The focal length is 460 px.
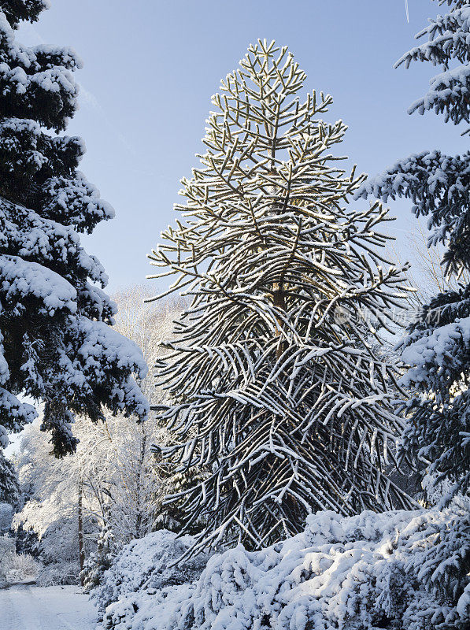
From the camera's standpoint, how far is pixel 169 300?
22375mm

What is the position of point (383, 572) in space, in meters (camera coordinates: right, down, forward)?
(0.84, 1.46, 2.60)

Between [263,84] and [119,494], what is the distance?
10586 millimetres

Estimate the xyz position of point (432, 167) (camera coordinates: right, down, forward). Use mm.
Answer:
(1462, -1092, 3400)

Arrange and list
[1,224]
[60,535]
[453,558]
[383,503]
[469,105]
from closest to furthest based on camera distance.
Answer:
[453,558] < [469,105] < [383,503] < [1,224] < [60,535]

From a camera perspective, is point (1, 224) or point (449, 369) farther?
point (1, 224)

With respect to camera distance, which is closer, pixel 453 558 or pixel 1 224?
pixel 453 558

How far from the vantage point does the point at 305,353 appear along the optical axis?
5.13 m

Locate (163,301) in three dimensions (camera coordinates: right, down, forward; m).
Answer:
(-3.32, -0.64, 21.33)

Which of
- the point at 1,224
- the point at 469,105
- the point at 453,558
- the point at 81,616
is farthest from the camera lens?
the point at 81,616

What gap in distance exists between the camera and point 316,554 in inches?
118

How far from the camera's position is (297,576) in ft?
9.63

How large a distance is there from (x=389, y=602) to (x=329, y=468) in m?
2.67

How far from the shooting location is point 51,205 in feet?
23.9

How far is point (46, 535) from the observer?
23.3 m

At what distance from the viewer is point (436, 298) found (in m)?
3.37

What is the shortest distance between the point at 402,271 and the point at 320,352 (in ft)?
3.98

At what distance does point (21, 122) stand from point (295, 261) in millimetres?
4408

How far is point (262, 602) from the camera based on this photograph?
115 inches

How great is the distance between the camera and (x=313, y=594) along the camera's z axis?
2732 millimetres

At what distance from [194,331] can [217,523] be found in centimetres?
224

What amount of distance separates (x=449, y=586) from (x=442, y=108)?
3.20 m
